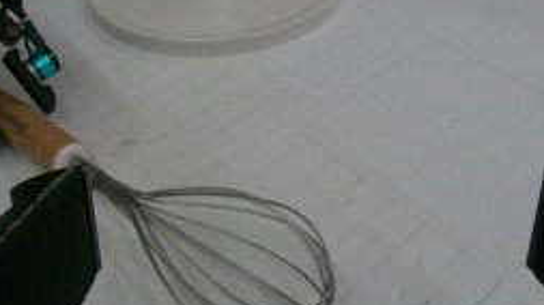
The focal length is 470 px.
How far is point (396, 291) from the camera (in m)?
0.194
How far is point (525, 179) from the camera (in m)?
0.232
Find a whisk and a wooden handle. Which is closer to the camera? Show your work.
Whisk: pixel (235, 248), depth ≈ 21.2 cm
Wooden handle: pixel (35, 136), depth ≈ 24.4 cm
Compare the depths: 21.2 < 24.4
Closer to the camera: whisk
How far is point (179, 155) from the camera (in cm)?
25.5
